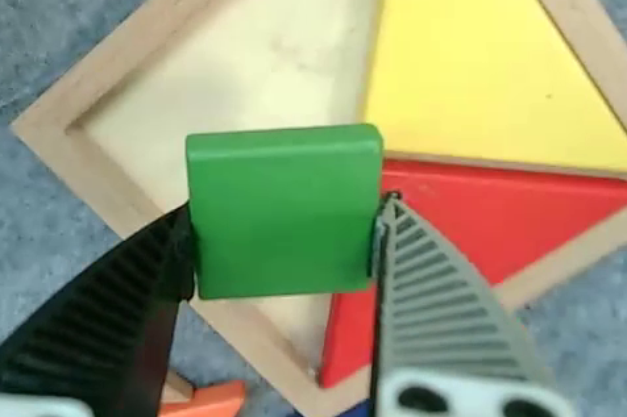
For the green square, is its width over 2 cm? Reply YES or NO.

YES

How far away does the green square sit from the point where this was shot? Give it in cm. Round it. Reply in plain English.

Close to 12 cm.

